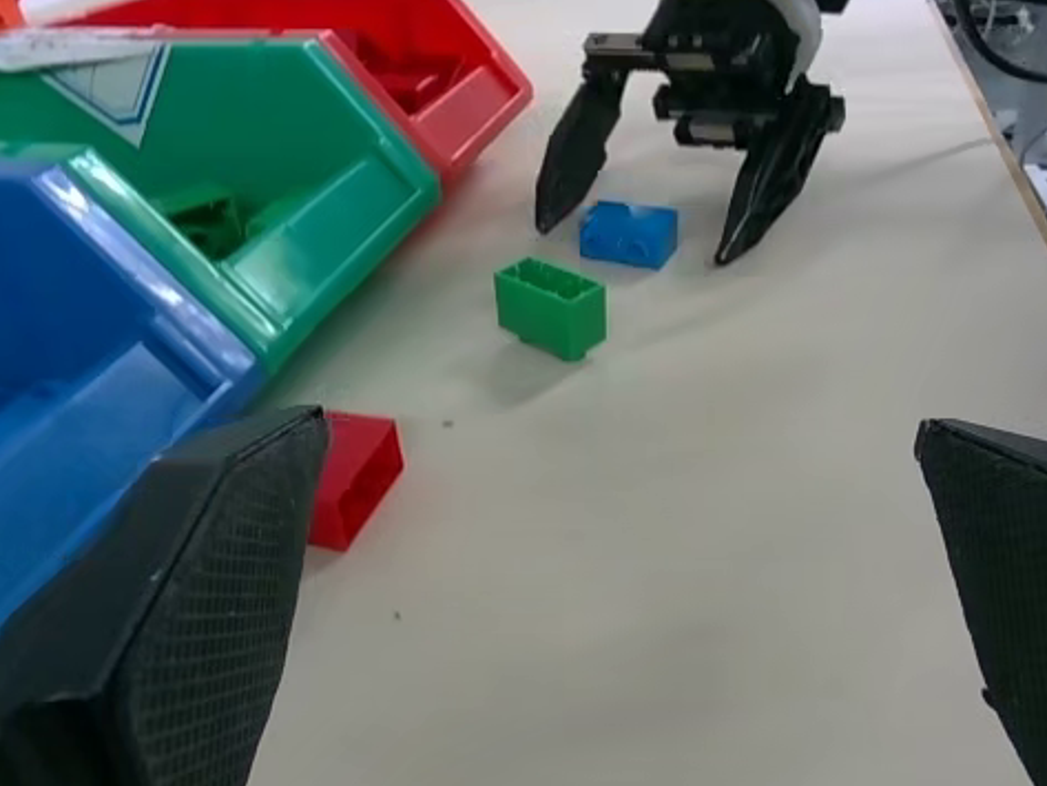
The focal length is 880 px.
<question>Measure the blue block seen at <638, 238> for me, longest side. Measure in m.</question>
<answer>0.033</answer>
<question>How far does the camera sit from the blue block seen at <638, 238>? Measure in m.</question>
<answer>0.307</answer>
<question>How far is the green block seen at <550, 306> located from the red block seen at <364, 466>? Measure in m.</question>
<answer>0.081</answer>
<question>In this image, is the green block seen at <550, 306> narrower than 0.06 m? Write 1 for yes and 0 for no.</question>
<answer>1</answer>
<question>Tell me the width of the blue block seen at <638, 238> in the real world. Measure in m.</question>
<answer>0.020</answer>
